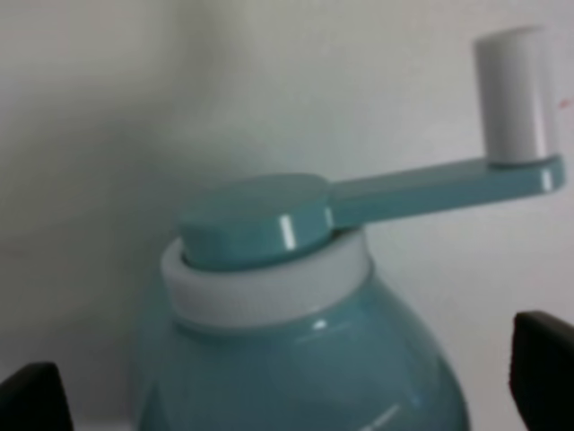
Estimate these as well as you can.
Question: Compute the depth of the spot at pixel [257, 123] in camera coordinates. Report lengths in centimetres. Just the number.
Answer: 14

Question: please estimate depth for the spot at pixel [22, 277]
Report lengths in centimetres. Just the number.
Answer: 14

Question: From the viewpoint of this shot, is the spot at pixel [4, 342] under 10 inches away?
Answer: Yep.

